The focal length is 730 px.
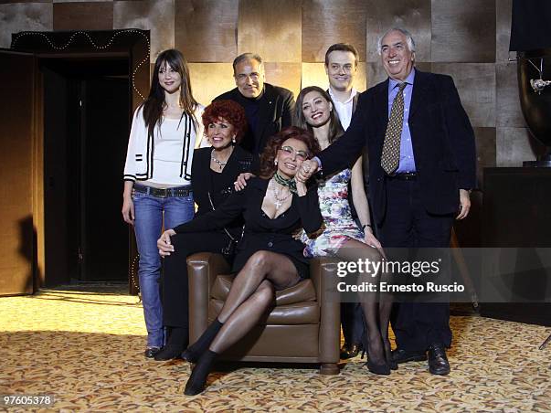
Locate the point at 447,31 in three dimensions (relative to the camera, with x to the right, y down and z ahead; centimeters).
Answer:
(140, -143, 596)

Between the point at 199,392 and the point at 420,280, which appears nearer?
the point at 199,392

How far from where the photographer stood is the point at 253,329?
11.8 ft

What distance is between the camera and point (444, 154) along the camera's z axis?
12.1 feet

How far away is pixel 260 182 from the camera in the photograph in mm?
3826

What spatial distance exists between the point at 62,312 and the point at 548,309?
346 centimetres

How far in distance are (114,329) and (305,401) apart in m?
1.98

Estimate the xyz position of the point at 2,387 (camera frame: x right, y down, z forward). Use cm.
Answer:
(-125, 83, 333)

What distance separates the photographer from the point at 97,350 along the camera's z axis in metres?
4.13

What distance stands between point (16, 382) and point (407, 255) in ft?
6.77

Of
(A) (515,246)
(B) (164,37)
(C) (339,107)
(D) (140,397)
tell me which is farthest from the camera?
(B) (164,37)

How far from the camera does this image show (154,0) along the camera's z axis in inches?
244

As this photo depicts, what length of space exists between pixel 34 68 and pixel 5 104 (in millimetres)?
405

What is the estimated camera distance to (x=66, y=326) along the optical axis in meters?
4.86

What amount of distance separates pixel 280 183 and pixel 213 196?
1.37ft

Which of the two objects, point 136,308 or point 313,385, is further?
point 136,308

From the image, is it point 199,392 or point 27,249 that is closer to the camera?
point 199,392

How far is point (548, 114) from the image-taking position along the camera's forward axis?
16.5 feet

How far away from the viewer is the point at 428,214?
12.2ft

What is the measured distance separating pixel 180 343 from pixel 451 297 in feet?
8.80

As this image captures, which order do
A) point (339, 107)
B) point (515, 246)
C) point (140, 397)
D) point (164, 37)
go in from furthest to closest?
1. point (164, 37)
2. point (515, 246)
3. point (339, 107)
4. point (140, 397)

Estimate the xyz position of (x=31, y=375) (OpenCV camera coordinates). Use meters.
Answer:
(-1.19, 0.83, 3.57)

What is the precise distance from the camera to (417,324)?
12.6ft
